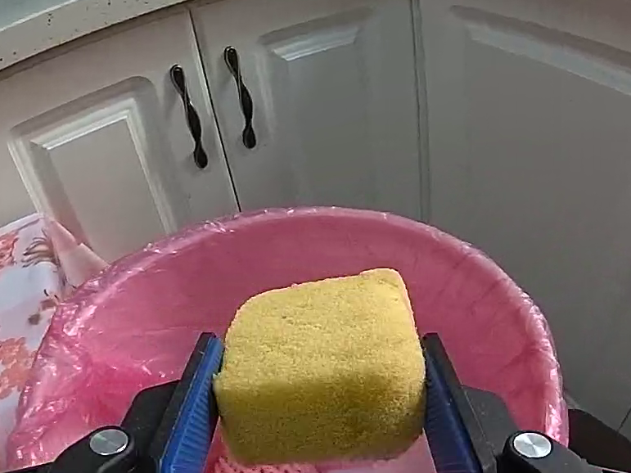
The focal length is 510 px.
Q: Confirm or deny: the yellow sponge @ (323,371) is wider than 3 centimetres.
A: Yes.
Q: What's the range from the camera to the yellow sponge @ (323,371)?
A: ~4.0 inches.
